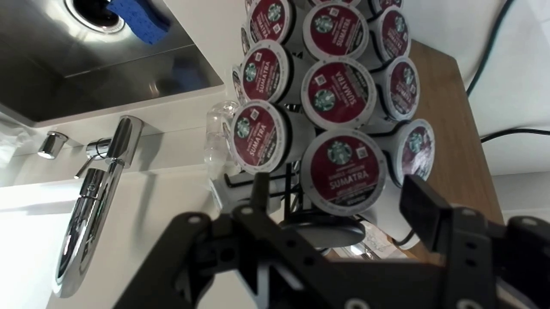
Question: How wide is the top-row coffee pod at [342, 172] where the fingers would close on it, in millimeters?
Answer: Approximately 49 mm.

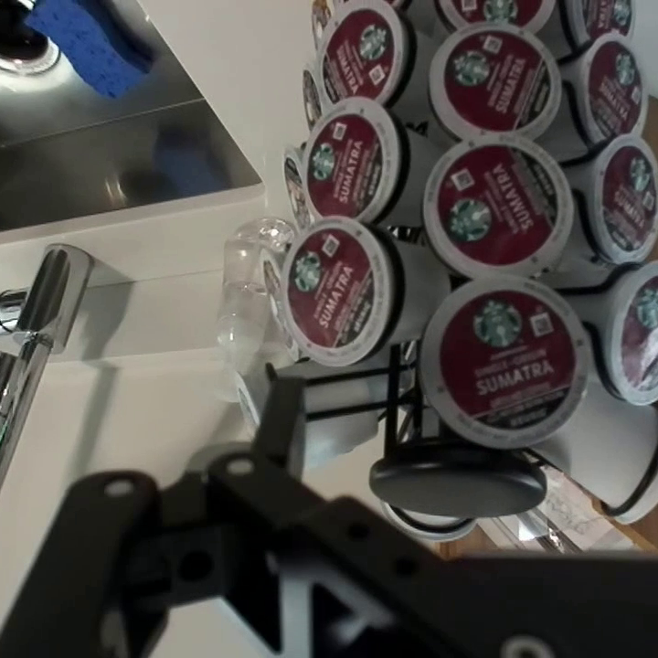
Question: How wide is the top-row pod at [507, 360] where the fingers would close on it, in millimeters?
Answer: Approximately 49 mm.

